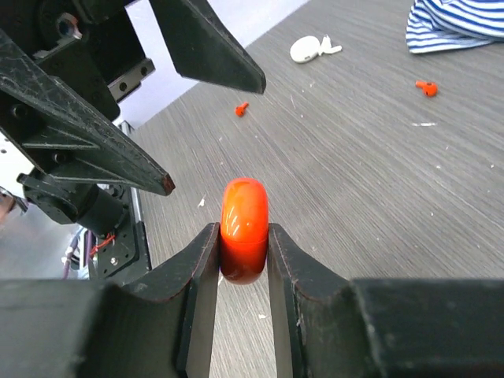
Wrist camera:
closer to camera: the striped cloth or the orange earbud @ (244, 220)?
The orange earbud, it seems.

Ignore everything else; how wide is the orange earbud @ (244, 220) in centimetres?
The orange earbud @ (244, 220): about 2 cm.

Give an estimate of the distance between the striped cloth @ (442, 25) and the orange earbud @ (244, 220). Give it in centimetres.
That's roughly 41 cm.

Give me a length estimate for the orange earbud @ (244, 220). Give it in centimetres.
That's around 5 cm.

